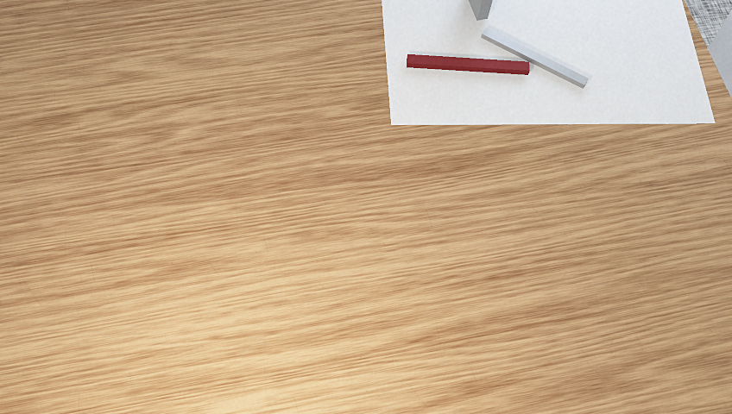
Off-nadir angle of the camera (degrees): 29
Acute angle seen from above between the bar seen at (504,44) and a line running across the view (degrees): 31
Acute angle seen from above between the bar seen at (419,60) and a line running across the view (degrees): 1
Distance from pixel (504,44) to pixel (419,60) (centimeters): 11
